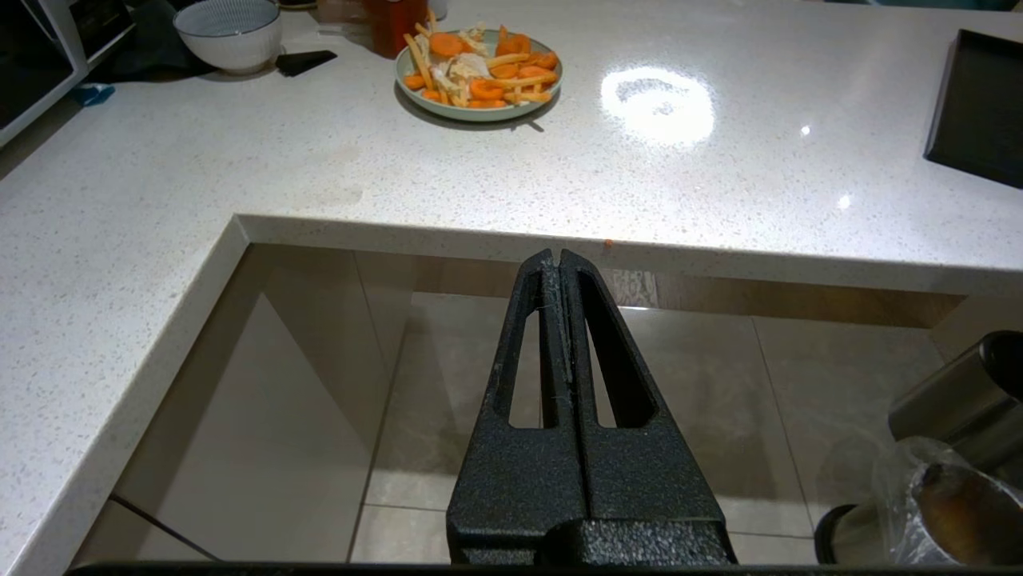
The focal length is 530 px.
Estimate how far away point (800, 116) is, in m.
0.63
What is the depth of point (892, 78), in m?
0.69
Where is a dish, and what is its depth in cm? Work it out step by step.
Location: (484, 37)
Edge pixels: (396, 73), (562, 73)
Size in the image = 562 − 396 = 166 px
Real size ≈ 19.6 cm
Distance = focal length × real size ÷ size in the image = 530 × 19.6 ÷ 166 = 62.6 cm
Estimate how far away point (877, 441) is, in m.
1.28
